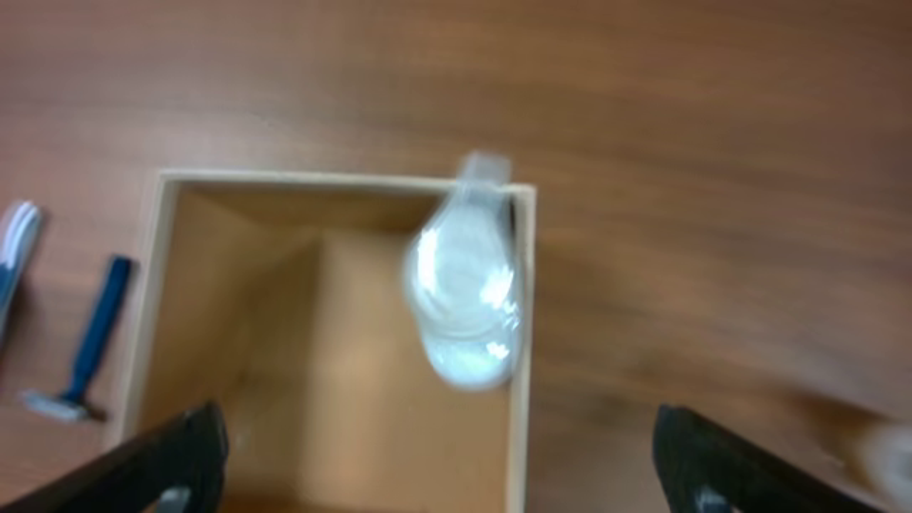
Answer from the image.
> Which direction, left or right, aligns the end effector with the box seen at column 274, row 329? Tell me briefly.
Left, I think.
> Along the approach axis only, how far from the fingertips to the box? Tell me briefly.
Roughly 19.3 cm ahead of the tips.
